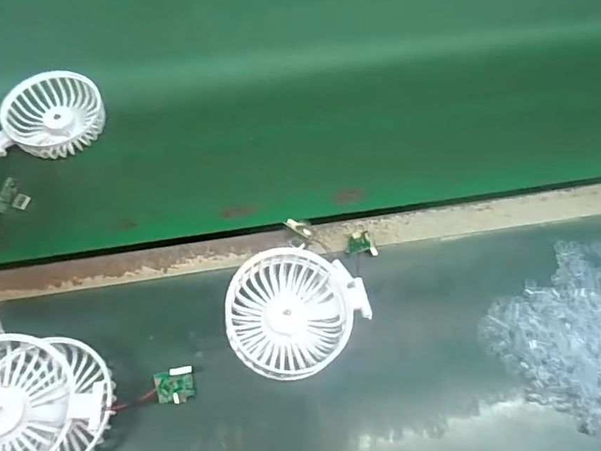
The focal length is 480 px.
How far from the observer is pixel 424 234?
0.431 metres

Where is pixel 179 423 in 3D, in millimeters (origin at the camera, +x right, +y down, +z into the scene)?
(-89, 145, 368)

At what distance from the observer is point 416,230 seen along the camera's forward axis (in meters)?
0.433

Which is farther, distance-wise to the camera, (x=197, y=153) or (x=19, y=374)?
(x=197, y=153)

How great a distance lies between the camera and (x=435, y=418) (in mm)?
369

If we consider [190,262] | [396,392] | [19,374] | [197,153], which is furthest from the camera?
[197,153]

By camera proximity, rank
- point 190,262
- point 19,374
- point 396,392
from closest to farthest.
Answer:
point 19,374, point 396,392, point 190,262

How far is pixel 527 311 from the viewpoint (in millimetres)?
396

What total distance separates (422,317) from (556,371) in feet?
0.346

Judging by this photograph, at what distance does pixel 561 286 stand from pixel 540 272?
0.063ft

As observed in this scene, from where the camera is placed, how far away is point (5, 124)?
440mm

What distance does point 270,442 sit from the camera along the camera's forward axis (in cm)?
36.9

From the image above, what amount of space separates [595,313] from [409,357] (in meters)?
0.156

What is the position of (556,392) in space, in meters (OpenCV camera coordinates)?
(0.195, 0.126, 0.377)

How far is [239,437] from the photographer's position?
0.369m

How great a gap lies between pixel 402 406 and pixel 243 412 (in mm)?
119

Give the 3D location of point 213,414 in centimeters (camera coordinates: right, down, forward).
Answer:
(-6.5, 14.0, 37.2)

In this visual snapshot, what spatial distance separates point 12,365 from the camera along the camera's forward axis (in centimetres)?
33.7

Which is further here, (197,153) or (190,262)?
(197,153)

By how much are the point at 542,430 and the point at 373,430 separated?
127mm

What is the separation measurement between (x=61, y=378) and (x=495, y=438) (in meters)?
0.317

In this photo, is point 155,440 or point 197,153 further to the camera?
point 197,153

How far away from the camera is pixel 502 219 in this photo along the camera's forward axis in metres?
0.440
